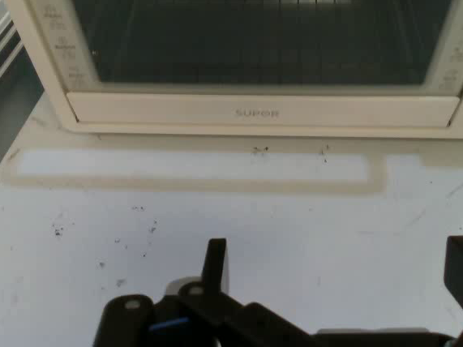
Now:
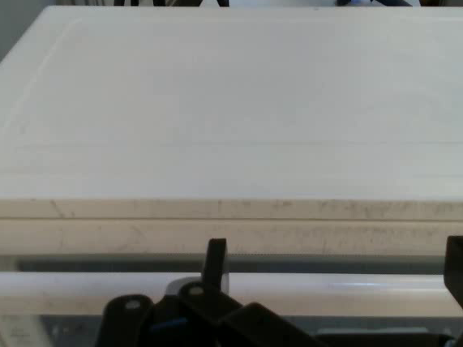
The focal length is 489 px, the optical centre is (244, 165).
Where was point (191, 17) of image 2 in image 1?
out of view
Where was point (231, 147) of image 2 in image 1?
out of view
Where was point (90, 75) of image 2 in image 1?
out of view
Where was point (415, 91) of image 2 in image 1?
out of view
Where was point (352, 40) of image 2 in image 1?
out of view
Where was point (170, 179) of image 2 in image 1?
out of view
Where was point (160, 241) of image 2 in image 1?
out of view
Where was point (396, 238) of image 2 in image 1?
out of view
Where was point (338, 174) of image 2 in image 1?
out of view
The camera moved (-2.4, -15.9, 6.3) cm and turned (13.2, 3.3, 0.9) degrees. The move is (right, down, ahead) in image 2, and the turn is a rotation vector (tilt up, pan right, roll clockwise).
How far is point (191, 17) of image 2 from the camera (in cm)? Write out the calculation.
In image 1: out of view, so can't triangulate
Depth ≈ 53.4 cm
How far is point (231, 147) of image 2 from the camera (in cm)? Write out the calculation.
In image 1: out of view, so can't triangulate
Depth ≈ 34.7 cm
